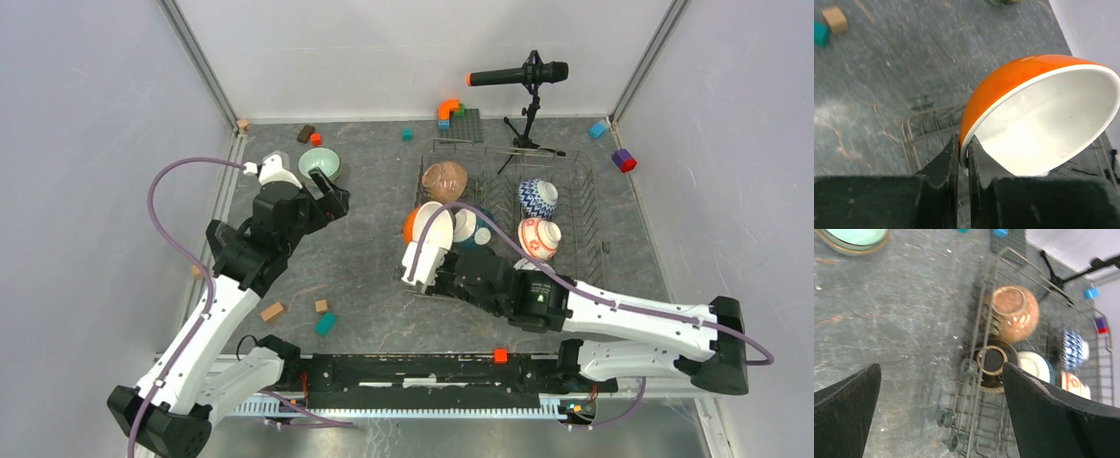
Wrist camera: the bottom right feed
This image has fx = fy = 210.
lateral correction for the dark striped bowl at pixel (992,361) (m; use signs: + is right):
0.09
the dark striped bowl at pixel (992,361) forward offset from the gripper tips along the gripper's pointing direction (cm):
13
